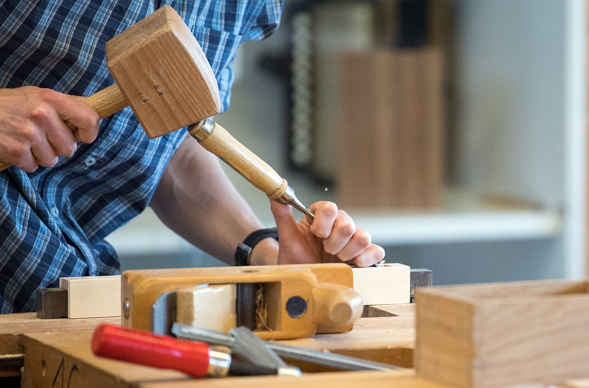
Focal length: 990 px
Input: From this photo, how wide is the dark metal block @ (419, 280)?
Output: I'd put it at 2.2 centimetres.
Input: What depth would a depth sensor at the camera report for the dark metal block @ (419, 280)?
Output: 98.0 centimetres or so.
